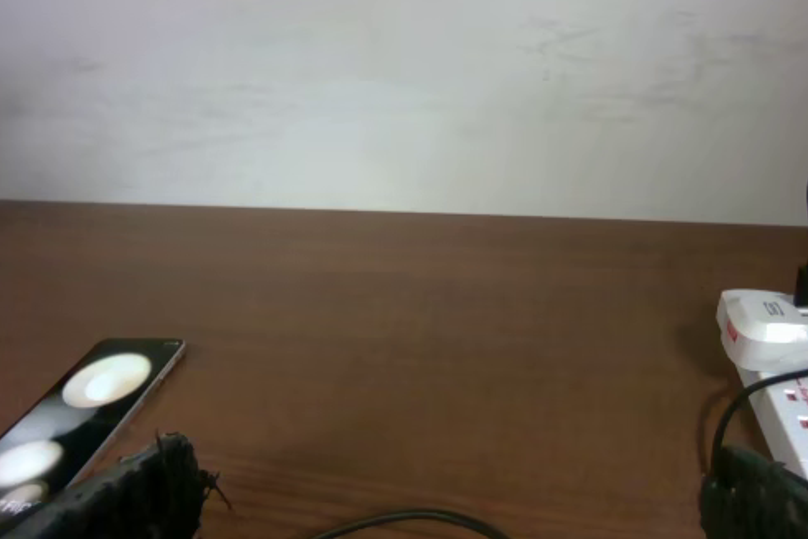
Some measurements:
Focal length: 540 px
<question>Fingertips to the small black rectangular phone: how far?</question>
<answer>0.353 metres.</answer>
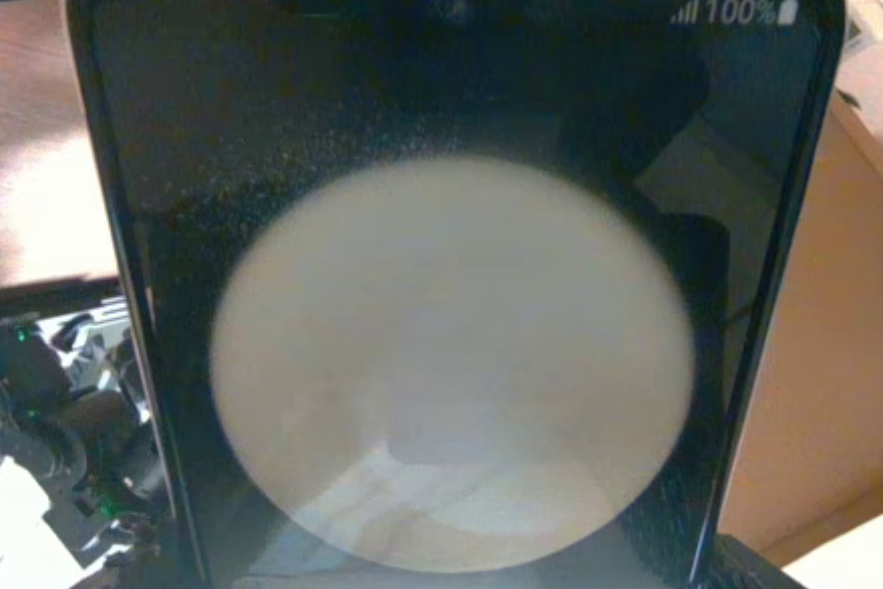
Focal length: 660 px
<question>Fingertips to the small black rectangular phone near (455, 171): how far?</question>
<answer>0.057 metres.</answer>
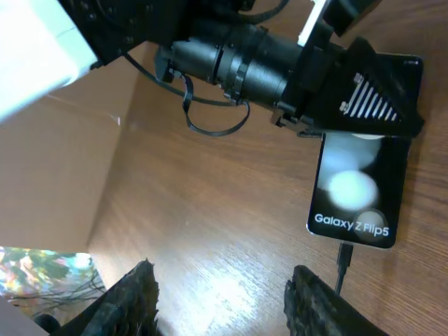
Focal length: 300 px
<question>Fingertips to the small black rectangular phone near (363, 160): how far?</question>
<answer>0.211 metres.</answer>
